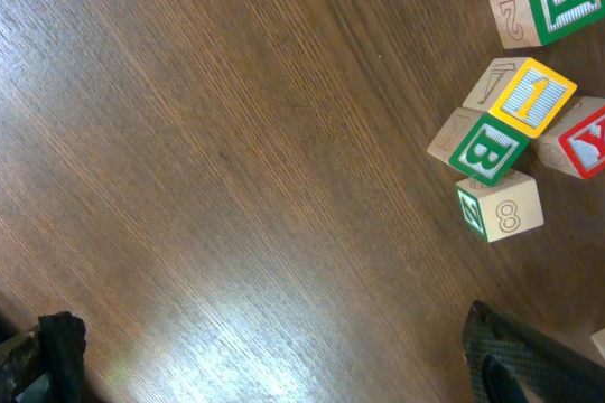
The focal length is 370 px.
(1) If a loop walks image rows from top to bottom, which of the pale wooden block @ [502, 212] or the green block @ [492, 146] does it hit last?
Solution: the pale wooden block
(2) Picture a shutter sliding down over the image from the top. Which gets covered first: the pale wooden block @ [502, 212] or the green block @ [492, 146]?
Solution: the green block
